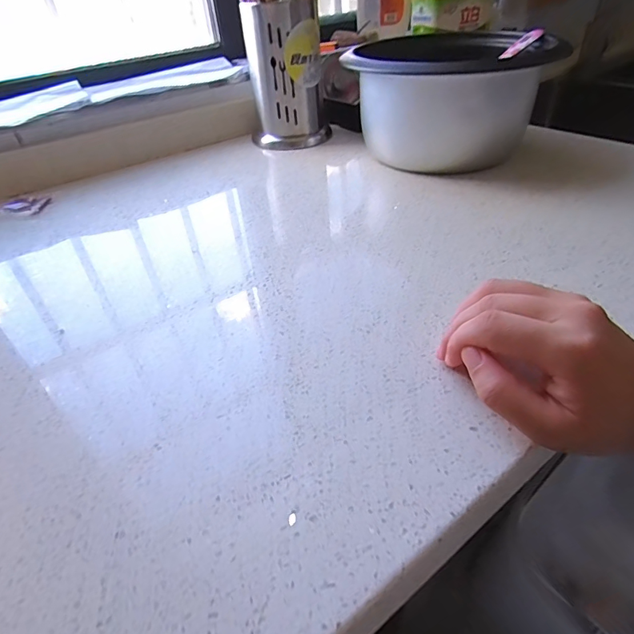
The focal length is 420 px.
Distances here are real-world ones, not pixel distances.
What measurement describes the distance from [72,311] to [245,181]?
26.3 centimetres

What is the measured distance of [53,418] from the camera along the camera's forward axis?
246 millimetres

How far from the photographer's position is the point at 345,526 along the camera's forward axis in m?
0.188

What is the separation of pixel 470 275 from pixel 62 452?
0.298m

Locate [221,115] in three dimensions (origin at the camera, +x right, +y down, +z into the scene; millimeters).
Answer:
(-141, -299, 621)

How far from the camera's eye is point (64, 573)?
0.180 m

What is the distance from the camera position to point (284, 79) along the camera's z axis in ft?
1.802

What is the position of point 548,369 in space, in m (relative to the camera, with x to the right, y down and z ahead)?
(0.108, 0.024, 0.196)

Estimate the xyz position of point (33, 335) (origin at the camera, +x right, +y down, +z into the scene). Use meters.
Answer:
(-0.207, 0.014, 0.307)

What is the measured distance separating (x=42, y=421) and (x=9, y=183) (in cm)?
42.6

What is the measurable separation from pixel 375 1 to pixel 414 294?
0.707 meters

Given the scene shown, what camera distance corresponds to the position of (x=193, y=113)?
1.991ft

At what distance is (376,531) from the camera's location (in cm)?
18.5

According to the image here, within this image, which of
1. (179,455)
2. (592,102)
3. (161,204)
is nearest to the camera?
(179,455)

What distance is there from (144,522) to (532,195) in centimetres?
44.0

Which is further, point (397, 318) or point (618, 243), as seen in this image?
point (618, 243)

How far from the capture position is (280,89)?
0.558m

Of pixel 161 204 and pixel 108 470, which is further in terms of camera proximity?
pixel 161 204

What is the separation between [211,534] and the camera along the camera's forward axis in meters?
0.189

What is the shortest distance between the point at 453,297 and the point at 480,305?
0.259 feet

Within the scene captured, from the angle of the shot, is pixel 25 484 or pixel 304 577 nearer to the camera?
pixel 304 577

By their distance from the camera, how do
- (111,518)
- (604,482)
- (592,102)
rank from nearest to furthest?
1. (111,518)
2. (604,482)
3. (592,102)

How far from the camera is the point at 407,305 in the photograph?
12.01 inches
